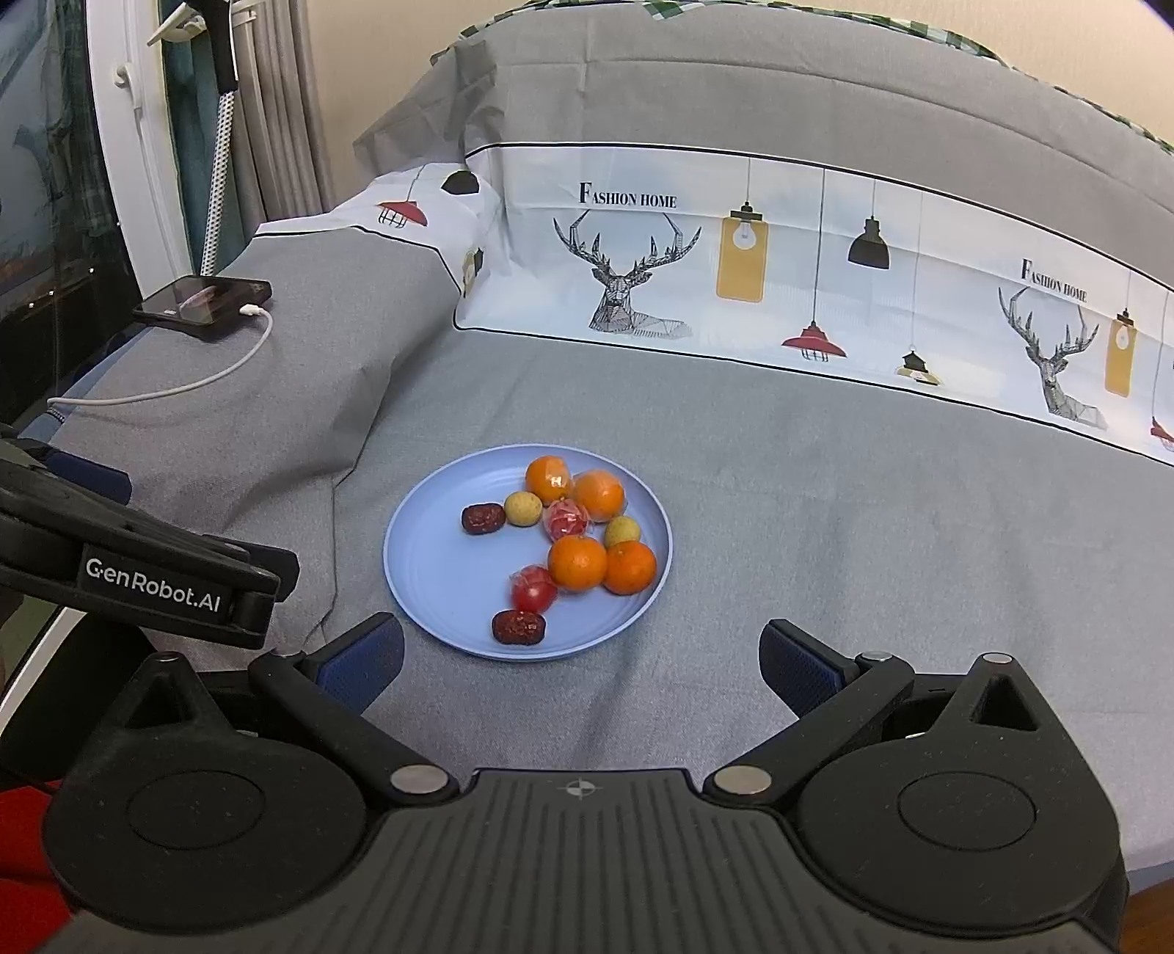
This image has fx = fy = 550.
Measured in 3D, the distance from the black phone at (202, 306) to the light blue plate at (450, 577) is 31.5 cm.
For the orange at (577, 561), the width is 3.8 cm.
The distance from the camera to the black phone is 36.1 cm.
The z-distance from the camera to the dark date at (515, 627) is 32.4 cm.
